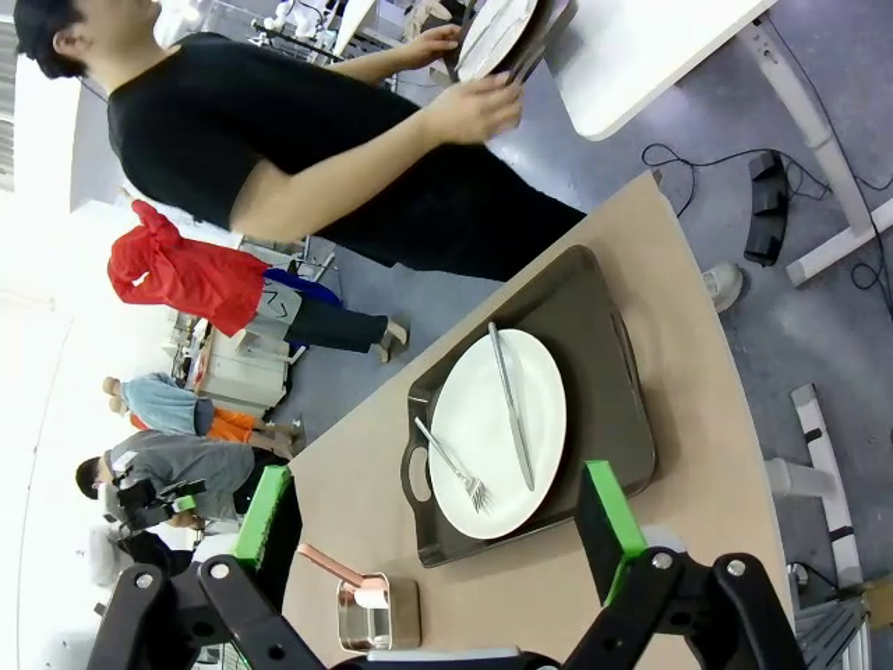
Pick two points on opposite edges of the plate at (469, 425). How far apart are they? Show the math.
Actual size ≈ 25.4 cm
Edge pixels: (487, 537), (508, 329)
Size in pixels = √((508 − 487)² + (537 − 329)²) = 209 px
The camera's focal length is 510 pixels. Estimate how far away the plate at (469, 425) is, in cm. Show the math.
Distance = focal length × actual size ÷ size in pixels = 510 × 25.4 ÷ 209 = 62.0 cm
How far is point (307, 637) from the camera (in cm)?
96.3
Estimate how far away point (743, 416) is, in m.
0.376
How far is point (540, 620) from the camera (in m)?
0.489
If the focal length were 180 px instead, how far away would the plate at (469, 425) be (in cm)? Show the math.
Distance = focal length × actual size ÷ size in pixels = 180 × 25.4 ÷ 209 = 21.9 cm
